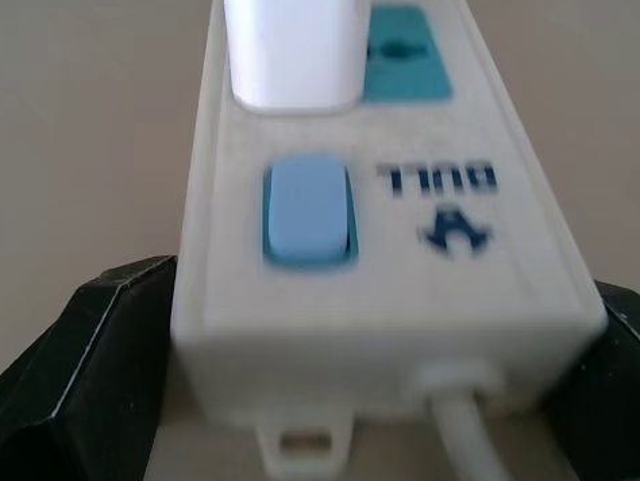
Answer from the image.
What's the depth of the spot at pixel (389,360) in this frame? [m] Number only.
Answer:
0.08
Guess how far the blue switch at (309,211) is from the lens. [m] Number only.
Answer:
0.08
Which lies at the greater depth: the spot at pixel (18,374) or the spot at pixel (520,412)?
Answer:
spot at pixel (520,412)
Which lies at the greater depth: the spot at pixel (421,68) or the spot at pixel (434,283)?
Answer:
spot at pixel (421,68)
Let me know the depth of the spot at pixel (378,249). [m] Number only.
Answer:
0.08
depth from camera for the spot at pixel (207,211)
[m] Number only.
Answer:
0.08
